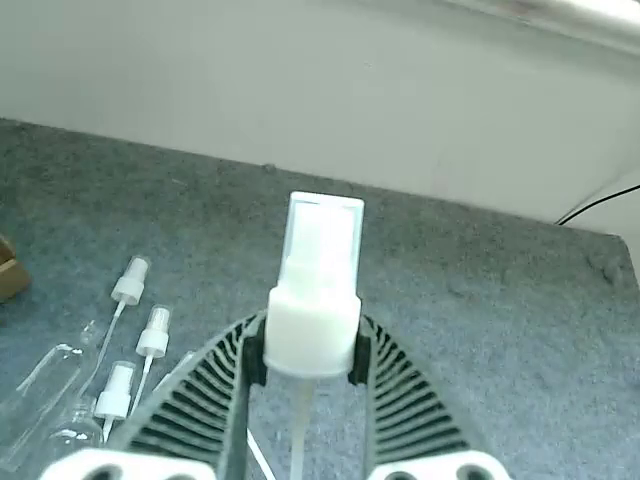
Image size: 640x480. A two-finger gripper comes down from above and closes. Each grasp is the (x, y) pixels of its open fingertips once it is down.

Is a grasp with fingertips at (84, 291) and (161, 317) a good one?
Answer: No

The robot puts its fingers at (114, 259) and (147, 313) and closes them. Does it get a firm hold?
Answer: No

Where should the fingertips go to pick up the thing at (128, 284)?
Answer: [[109, 279], [159, 286]]

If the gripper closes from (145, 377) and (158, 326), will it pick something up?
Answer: No

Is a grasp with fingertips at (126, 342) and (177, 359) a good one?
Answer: Yes

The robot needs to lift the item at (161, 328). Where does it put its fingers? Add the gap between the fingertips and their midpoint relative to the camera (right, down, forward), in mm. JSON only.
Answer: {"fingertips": [[130, 331], [183, 340]], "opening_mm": 44, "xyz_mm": [-148, 81, 386]}

